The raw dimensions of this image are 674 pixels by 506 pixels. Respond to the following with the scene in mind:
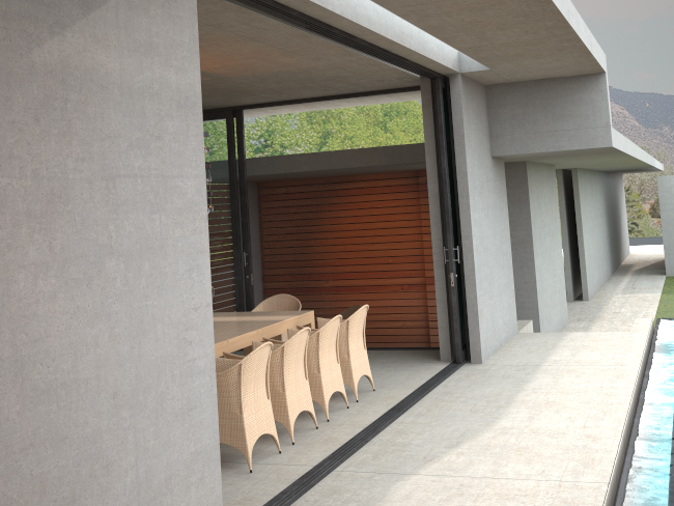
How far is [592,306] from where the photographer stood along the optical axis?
19.8 m

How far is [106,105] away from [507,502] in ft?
11.5

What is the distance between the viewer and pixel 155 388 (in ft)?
13.9

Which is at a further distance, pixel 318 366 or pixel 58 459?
pixel 318 366

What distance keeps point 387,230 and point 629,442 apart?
346 inches

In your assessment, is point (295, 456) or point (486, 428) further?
point (486, 428)

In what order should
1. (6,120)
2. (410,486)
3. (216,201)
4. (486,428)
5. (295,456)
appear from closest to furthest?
(6,120)
(410,486)
(295,456)
(486,428)
(216,201)

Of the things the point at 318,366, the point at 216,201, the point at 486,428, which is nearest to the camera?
the point at 486,428

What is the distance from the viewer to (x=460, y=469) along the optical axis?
6.56 metres

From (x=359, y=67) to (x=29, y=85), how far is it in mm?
6264

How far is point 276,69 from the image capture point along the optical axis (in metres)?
9.20

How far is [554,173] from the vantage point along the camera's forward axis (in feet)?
56.2

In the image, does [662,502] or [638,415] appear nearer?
[662,502]

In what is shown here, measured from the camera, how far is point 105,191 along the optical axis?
12.8 feet

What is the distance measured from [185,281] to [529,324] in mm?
9655

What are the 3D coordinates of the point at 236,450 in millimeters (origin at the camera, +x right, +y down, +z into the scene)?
(-770, 1500, 7336)

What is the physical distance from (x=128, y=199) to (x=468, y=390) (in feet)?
18.8

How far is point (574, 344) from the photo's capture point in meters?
11.3

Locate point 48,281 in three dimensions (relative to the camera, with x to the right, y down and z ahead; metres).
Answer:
(-1.11, 0.11, 3.56)

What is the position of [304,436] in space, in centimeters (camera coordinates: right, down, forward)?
(-26, 145, 765)

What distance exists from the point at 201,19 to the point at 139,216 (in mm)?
2830

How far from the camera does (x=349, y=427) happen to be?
7.82 metres

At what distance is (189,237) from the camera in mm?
4554
